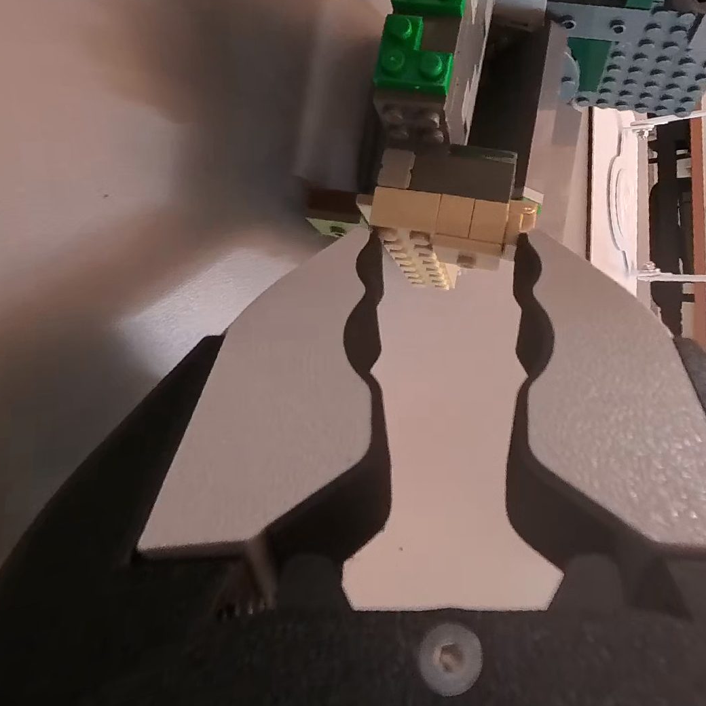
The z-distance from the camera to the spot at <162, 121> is 5 inches.
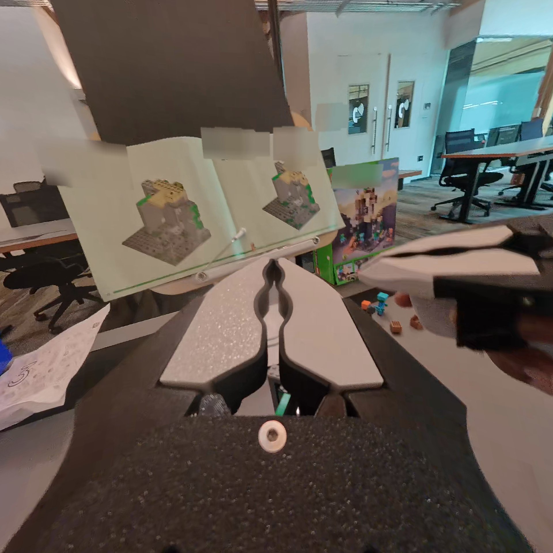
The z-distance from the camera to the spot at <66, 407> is 14 inches.
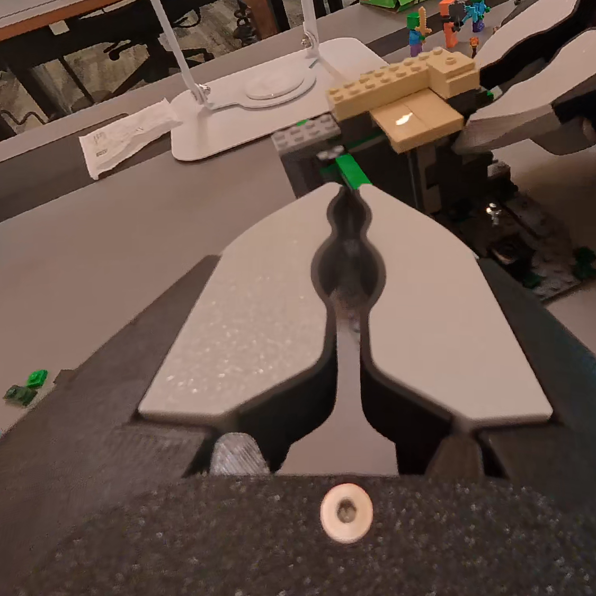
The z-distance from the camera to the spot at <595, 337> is 7 inches.
